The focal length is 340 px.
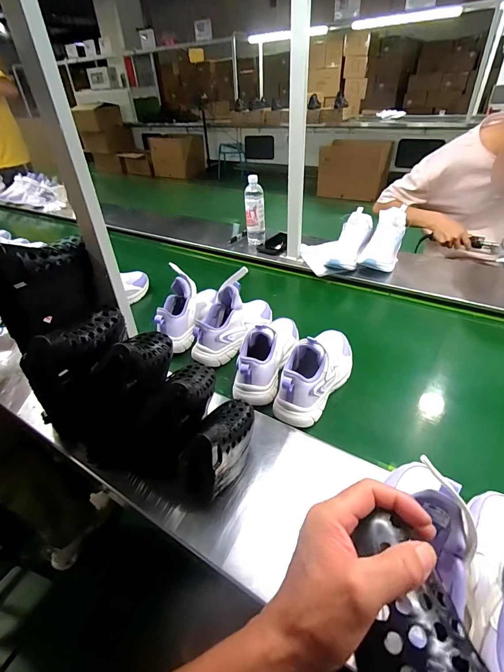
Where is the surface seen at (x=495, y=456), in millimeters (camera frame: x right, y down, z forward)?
(387, 192, 546)

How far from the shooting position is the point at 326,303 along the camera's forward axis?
1.055 m

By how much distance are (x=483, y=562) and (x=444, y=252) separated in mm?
1105

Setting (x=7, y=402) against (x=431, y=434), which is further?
(x=7, y=402)

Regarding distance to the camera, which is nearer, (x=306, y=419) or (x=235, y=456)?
(x=235, y=456)

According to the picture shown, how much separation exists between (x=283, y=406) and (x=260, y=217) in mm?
764

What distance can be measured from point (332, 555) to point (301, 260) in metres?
0.958

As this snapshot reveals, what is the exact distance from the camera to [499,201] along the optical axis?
1070 millimetres

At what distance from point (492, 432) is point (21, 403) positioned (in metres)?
0.916

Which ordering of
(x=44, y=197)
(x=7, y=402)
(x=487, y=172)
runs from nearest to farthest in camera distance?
(x=7, y=402), (x=487, y=172), (x=44, y=197)

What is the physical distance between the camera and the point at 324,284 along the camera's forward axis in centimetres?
105.1

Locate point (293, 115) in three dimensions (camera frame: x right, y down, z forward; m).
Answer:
(0.108, -0.570, 0.888)

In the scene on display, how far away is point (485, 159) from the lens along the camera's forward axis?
1.013 meters

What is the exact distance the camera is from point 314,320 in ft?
3.547

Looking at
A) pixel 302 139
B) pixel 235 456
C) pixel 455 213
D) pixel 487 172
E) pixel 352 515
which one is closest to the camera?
pixel 352 515

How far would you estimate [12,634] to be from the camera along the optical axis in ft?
3.124

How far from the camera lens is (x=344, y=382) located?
0.685m

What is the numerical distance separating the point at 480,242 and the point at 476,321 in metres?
0.450

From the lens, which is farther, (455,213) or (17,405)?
(455,213)

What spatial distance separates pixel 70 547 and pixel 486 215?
1.733m

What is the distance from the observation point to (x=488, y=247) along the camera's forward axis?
1110mm

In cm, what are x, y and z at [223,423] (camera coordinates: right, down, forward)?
(-3.9, 12.1, 47.5)

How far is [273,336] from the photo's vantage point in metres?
0.652
